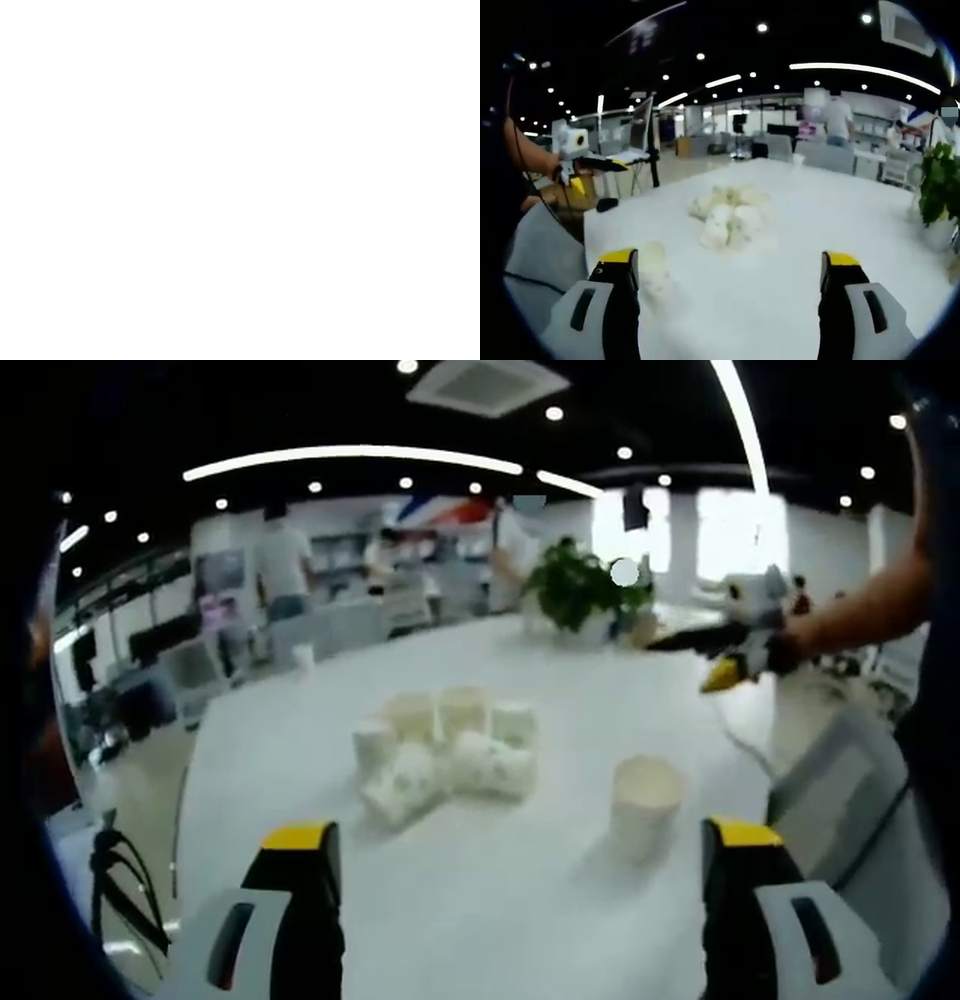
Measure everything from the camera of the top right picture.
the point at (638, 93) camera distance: 423 centimeters
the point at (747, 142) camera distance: 489 centimeters
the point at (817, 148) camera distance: 97 centimeters
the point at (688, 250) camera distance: 31 centimeters
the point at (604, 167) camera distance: 31 centimeters
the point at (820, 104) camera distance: 384 centimeters
